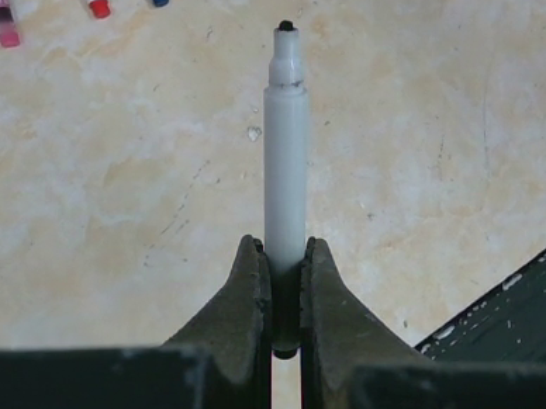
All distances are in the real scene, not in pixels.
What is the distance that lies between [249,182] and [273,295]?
0.726ft

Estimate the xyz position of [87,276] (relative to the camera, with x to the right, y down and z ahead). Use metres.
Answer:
(-0.096, 0.037, 0.290)

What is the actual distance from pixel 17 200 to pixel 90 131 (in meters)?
0.051

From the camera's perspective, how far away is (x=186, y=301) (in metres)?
0.305

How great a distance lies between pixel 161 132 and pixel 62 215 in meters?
0.068

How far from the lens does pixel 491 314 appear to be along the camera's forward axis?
1.199ft

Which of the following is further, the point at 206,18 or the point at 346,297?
the point at 206,18

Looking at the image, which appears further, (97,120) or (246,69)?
(246,69)

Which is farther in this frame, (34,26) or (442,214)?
(442,214)

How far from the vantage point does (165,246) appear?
303 mm

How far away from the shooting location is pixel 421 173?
0.360m

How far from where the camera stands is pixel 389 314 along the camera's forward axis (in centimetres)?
34.3

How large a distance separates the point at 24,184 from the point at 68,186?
21mm

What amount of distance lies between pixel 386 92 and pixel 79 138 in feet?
0.630

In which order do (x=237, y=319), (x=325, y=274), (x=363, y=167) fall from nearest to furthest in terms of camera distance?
(x=237, y=319)
(x=325, y=274)
(x=363, y=167)

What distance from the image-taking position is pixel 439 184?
1.192ft

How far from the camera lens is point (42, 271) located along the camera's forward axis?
28.3 cm

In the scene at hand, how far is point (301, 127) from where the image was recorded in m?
0.109

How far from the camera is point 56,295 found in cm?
28.4

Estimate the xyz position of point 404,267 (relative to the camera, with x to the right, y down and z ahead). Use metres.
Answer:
(0.084, 0.040, 0.350)

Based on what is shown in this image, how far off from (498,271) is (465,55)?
0.153m

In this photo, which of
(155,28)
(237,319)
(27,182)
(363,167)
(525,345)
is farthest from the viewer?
(525,345)

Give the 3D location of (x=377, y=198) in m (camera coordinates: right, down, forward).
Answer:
(0.067, -0.004, 0.347)
